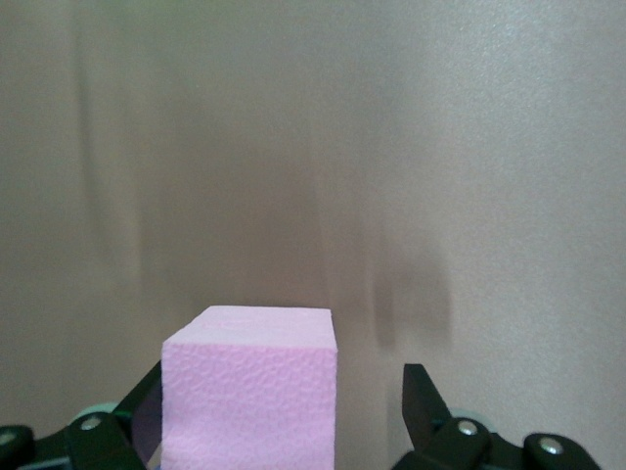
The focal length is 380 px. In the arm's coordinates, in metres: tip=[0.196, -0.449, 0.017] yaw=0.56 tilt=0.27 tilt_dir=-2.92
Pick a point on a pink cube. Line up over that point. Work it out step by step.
Pink cube: at (248, 393)
Spot straight below the gripper: (292, 382)
Gap right in the picture ≈ -0.002 m
Gap up in the picture ≈ 0.012 m (measured parallel to the ground, though from here the point appears below the landing spot)
Picture right, in the arm's axes = (cos(yaw), sin(yaw)) = (cos(0.56), sin(0.56)) = (0.847, 0.531)
Picture up, in the arm's axes = (-sin(yaw), cos(yaw)) = (-0.531, 0.847)
Move = gap right × picture right + gap up × picture up = -0.002 × (0.847, 0.531) + 0.012 × (-0.531, 0.847) = (-0.008, 0.009) m
Goal = tip + move = (0.196, -0.449) + (-0.008, 0.009) = (0.188, -0.440) m
Distance to move = √((-0.008)² + 0.009²) = 0.012 m
Lined up before the move (within 0.02 m)? 0.012 < 0.02, so yes
